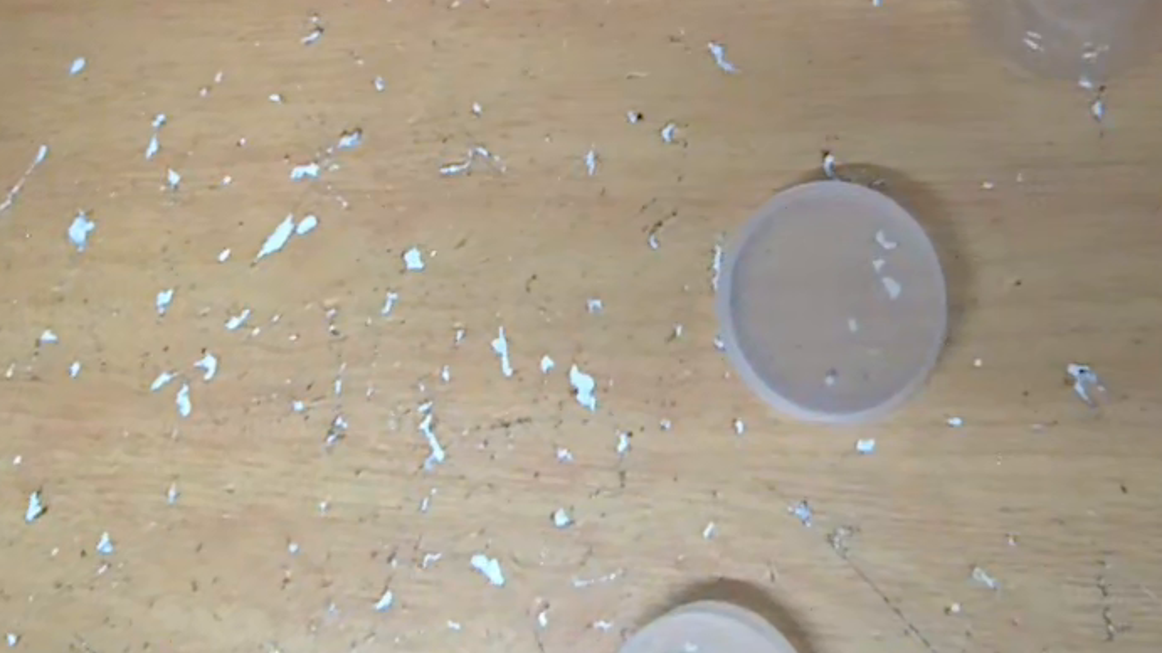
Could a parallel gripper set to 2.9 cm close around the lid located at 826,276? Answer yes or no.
No.

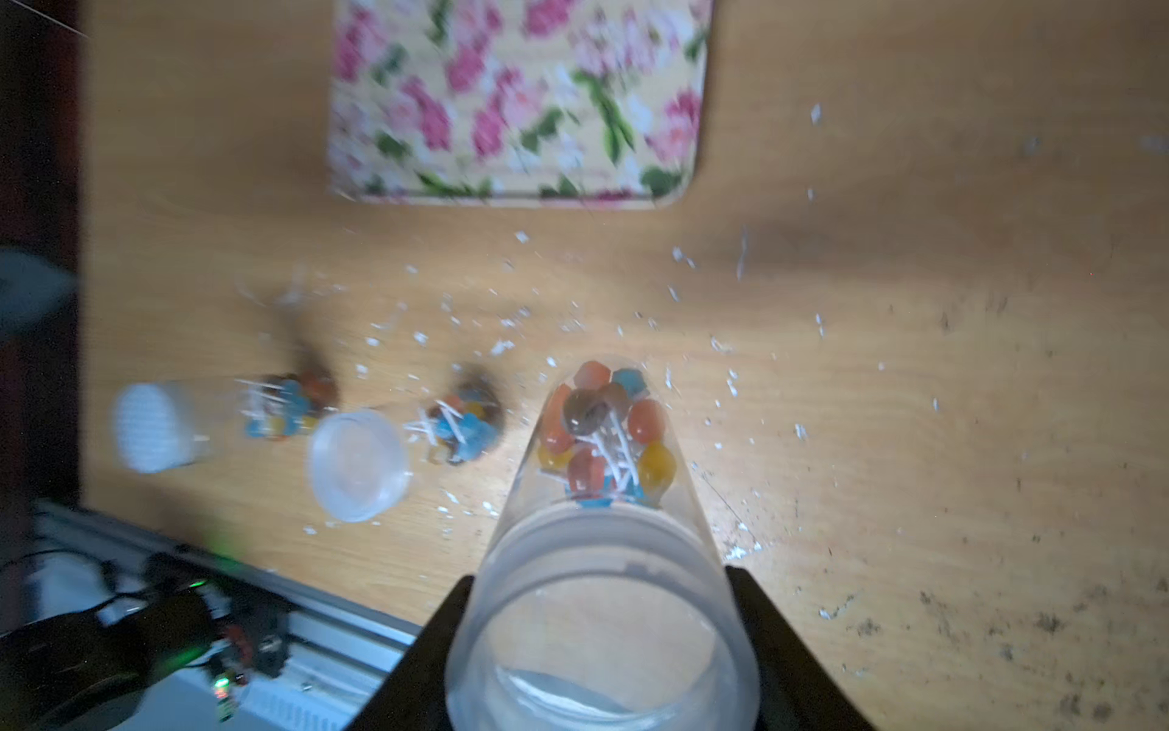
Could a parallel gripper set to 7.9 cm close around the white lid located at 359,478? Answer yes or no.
Yes.

